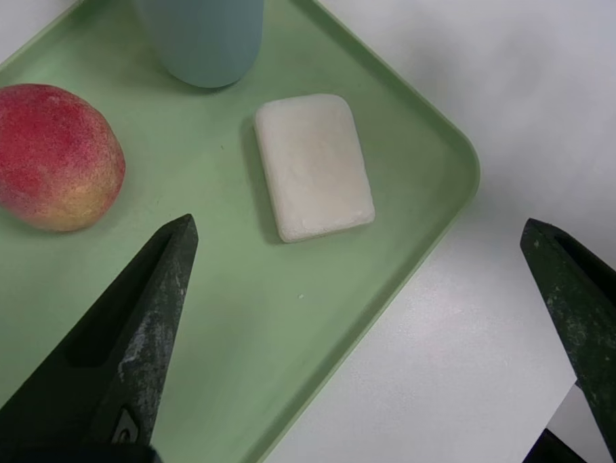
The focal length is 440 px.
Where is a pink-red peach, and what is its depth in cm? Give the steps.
Location: (40, 156)
Endpoints: (5, 209), (79, 98)
Apparent span = √((79 − 5)² + (209 − 98)²) = 133 px
True span ≈ 6.5 cm
Depth = focal length × true span / apparent span = 440 × 6.5 / 133 = 21.5 cm
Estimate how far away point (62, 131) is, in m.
0.21
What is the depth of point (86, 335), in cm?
8.1
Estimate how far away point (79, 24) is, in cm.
27.7
